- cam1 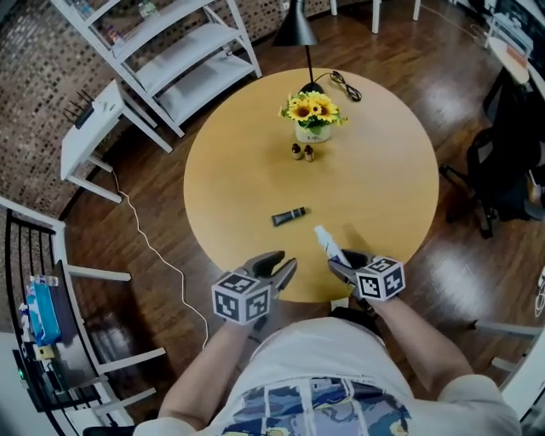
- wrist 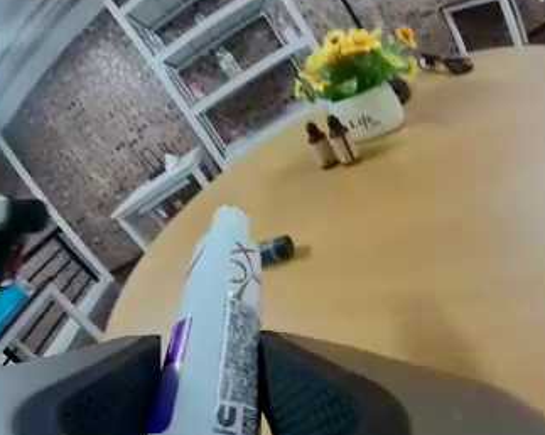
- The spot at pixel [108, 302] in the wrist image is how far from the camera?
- 2.35 m
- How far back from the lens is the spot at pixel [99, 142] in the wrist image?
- 2.18 m
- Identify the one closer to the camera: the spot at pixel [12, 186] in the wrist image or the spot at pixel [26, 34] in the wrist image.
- The spot at pixel [26, 34] in the wrist image
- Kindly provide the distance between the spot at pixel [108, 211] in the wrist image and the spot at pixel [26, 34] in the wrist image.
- 2.06 m
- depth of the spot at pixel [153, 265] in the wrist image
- 0.49 m
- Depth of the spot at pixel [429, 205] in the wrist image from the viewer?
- 0.25 m
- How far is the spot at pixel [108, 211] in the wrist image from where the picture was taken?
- 2.53 m
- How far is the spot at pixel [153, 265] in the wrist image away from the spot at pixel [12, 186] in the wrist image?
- 3.59 m
